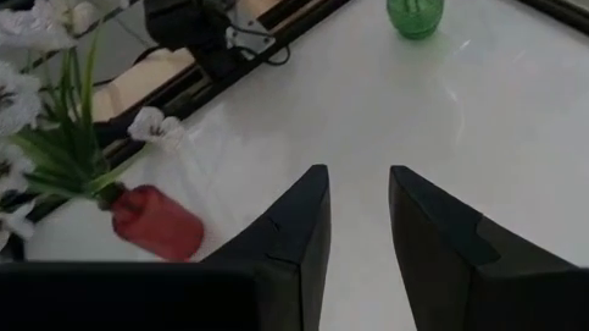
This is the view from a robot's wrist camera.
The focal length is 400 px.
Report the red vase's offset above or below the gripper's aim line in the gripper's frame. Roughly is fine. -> Down by 188 mm.
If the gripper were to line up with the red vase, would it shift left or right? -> Left.
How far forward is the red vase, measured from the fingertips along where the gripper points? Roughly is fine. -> 241 mm.
